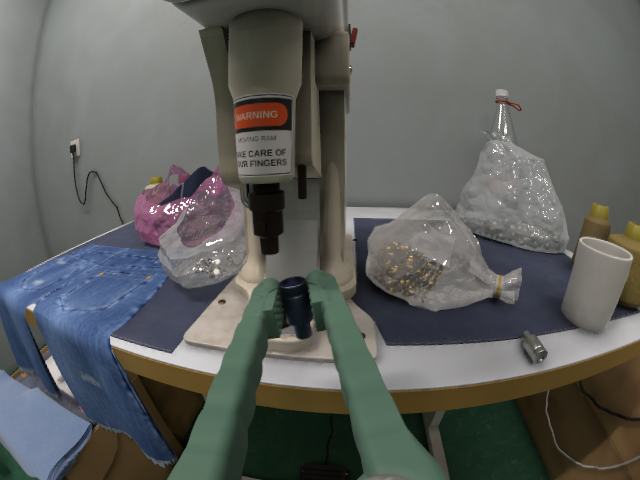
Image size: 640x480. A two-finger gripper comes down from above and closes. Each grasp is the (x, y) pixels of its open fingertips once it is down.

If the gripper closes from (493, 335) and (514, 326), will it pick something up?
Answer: No

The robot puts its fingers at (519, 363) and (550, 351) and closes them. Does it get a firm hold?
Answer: Yes

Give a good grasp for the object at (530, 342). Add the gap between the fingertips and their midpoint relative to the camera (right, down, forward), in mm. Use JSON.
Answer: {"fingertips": [[513, 330], [544, 371]], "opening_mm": 67, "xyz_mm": [203, 107, 197]}

